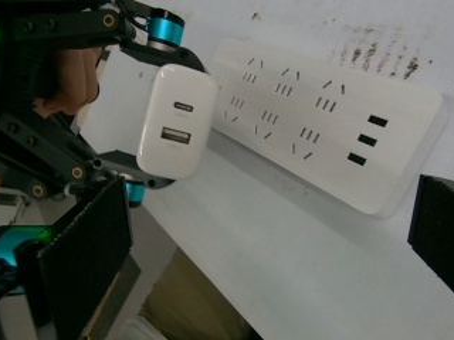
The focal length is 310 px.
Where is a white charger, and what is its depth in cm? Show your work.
Location: (178, 126)
Endpoints: (164, 176), (191, 70)
Size in pixels = sqrt((191 - 164)**2 + (176 - 70)**2) = 109 px
True size ~ 4.5 cm
Distance = focal length * true size / size in pixels = 310 * 4.5 / 109 = 12.8 cm
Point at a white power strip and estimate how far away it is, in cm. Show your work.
Location: (342, 123)
Endpoints: (287, 168), (341, 67)
Size in pixels = sqrt((341 - 287)**2 + (168 - 67)**2) = 115 px
True size ~ 8.4 cm
Distance = focal length * true size / size in pixels = 310 * 8.4 / 115 = 22.6 cm
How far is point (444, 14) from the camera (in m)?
0.21
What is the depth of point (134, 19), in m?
0.14
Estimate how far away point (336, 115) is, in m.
0.22
